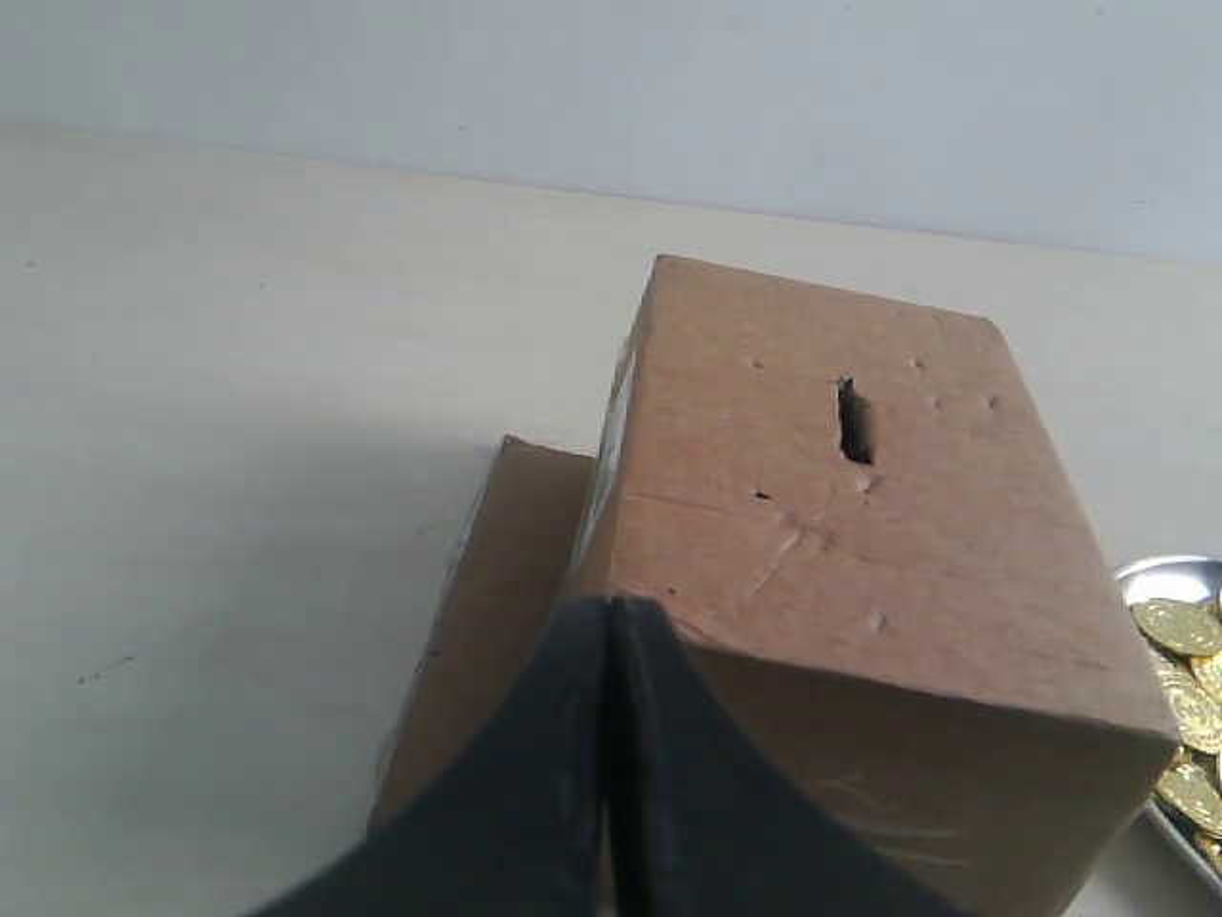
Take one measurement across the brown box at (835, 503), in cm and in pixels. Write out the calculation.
Actual span ≈ 18.7 cm
Edge pixels: (634, 330), (1154, 777)
Span in pixels = sqrt((1154 - 634)^2 + (777 - 330)^2) = 686 px
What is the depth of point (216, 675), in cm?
30.3
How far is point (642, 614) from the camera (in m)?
0.11
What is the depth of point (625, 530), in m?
0.23
